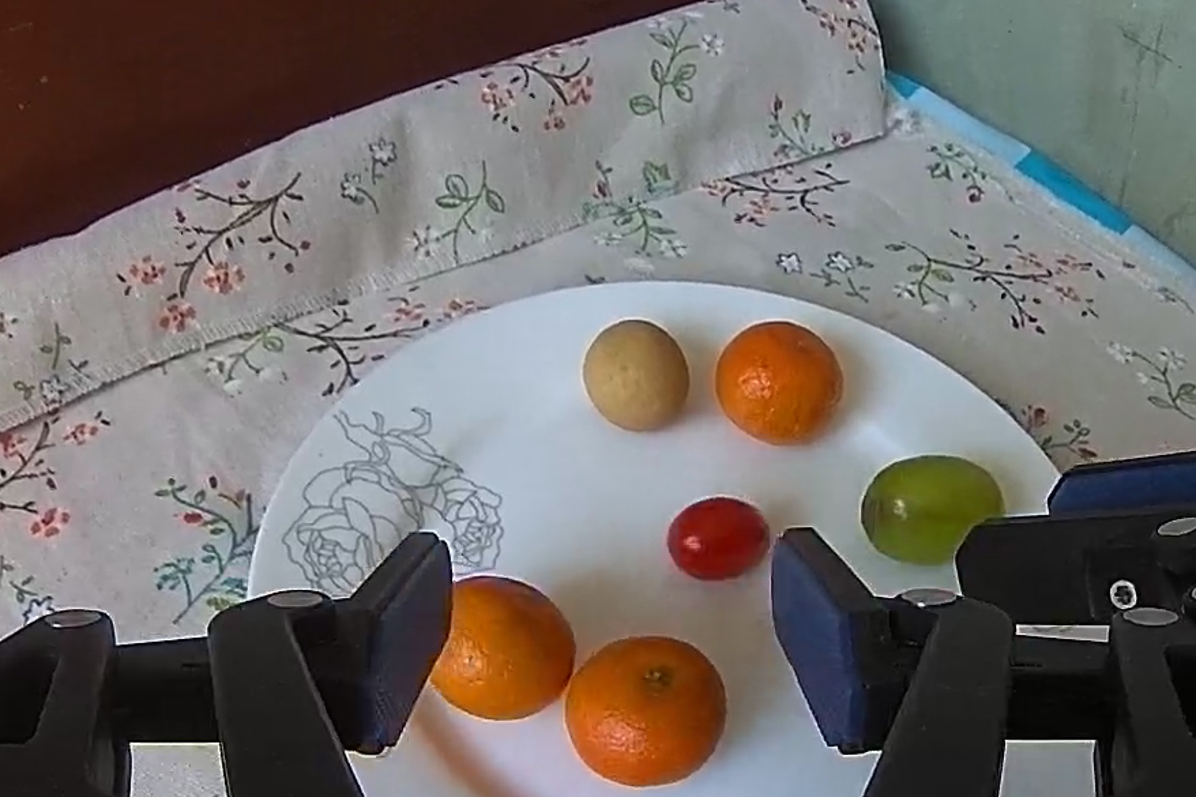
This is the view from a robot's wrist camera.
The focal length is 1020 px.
> Printing this photo line by line beginning at the top, would the tangerine at column 778, row 379 start printing later than the large orange at column 650, row 705? Return JSON.
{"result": "no"}
> Suppose you trimmed away the left half of the picture. Would most of the floral cloth at column 82, row 423 remain? Return JSON.
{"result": "no"}
> If you were aiming the camera, would you swing it right or left to put the green fruit at column 922, row 508 dead centre? Return JSON.
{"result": "right"}
> If this photo were printed as a transparency, would the tangerine at column 778, row 379 appear on the left or right when viewed face-up? Return JSON.
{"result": "right"}
> Would turning the camera right swing it toward or away from the tangerine at column 778, row 379? Return JSON.
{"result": "toward"}
